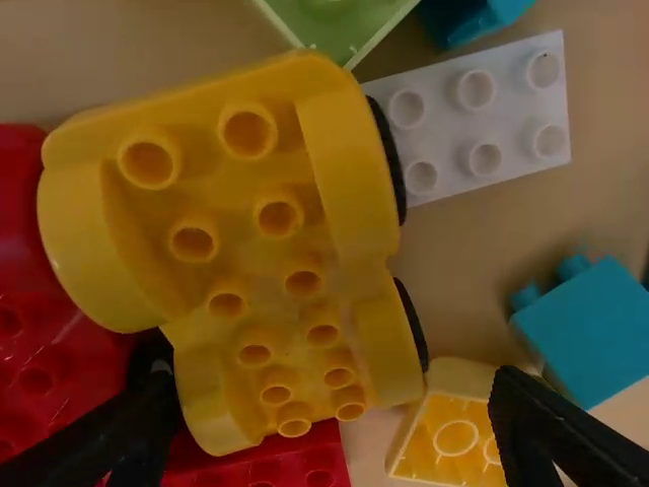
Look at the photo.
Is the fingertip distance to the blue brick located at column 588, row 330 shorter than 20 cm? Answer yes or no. Yes.
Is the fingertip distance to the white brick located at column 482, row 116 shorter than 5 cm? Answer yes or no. No.
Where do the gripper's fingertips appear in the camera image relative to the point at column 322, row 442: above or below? Above.
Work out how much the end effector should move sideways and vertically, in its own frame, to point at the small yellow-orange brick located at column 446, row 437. 3.2 cm right; 2.7 cm down.
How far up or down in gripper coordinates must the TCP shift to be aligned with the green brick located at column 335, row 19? 7.9 cm up.
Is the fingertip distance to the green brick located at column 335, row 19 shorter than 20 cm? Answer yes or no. Yes.
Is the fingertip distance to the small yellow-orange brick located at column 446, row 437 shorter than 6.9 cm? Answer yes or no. Yes.
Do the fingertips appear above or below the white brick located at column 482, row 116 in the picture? Below.
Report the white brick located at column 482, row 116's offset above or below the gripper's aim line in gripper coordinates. 5.9 cm up.
